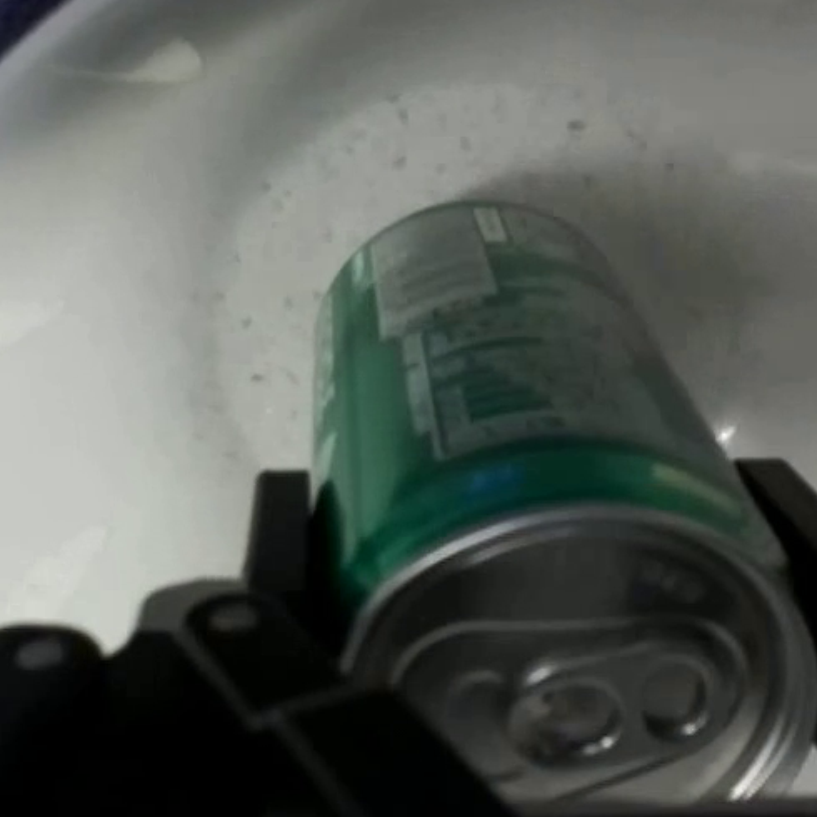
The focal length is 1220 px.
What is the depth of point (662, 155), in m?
0.227
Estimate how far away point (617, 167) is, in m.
0.229
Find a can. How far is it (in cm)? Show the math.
Position in the image: (557, 556)
Edges: (330, 549), (735, 475)
Size in pixels = sqrt((735 - 330)^2 + (549 - 475)^2) = 412 px
Real size ≈ 4.7 cm
Distance = focal length * real size / size in pixels = 1220 * 4.7 / 412 = 13.9 cm
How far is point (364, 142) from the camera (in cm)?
22.7
